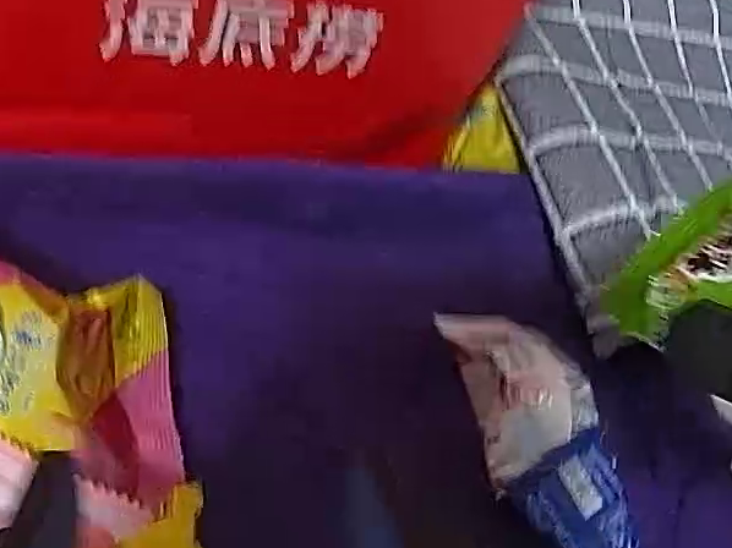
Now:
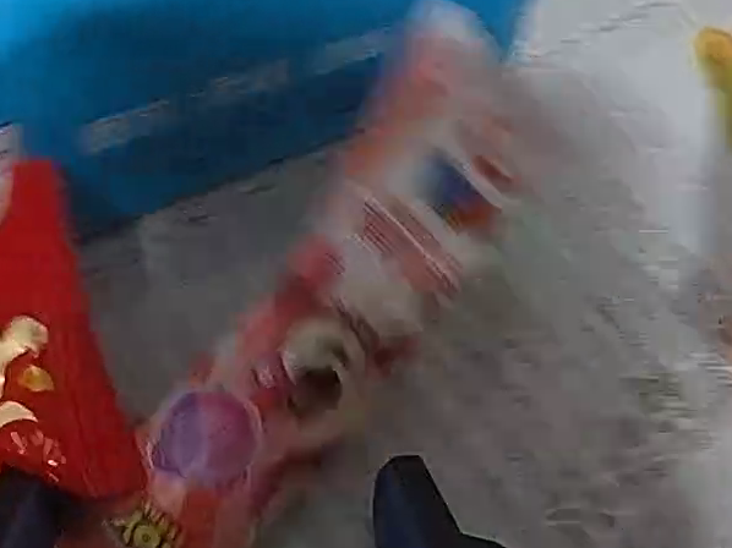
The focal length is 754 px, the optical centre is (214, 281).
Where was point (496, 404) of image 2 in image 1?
out of view
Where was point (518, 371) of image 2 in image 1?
out of view
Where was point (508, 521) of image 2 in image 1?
out of view
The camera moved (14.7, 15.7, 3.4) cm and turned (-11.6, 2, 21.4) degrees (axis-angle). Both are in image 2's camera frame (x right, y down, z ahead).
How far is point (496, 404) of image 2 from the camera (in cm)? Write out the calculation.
Match in image 1: out of view, so can't triangulate
Depth by eye ≈ 13.4 cm
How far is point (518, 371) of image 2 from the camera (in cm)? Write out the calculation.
Match in image 1: out of view, so can't triangulate
Depth by eye ≈ 13.7 cm
